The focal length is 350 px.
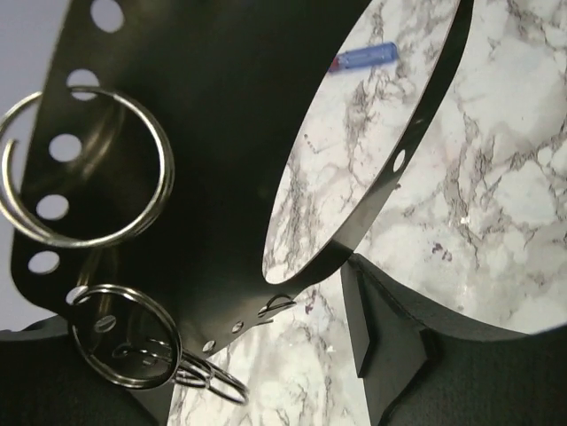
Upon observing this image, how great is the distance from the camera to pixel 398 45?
0.43 metres

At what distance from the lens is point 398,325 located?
8.3 cm

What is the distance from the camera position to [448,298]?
28.1cm

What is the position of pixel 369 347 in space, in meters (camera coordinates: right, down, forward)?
(0.027, 0.042, 0.111)

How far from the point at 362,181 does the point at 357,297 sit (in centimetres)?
26.2

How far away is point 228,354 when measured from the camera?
1.256 feet

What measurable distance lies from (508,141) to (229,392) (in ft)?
1.19

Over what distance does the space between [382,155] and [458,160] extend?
7.9 cm

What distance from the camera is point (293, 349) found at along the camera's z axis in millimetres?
341

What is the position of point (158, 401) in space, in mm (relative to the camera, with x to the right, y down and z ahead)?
(-40, 57, 106)

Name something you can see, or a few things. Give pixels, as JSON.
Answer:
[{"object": "keyring", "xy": [166, 167]}]

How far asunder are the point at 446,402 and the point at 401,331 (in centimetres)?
2.0

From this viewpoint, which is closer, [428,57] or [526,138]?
[526,138]

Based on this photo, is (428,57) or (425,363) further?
(428,57)

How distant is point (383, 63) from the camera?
1.428 ft

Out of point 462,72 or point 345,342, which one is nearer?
point 345,342

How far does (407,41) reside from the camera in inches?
16.86

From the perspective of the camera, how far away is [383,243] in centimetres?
33.4
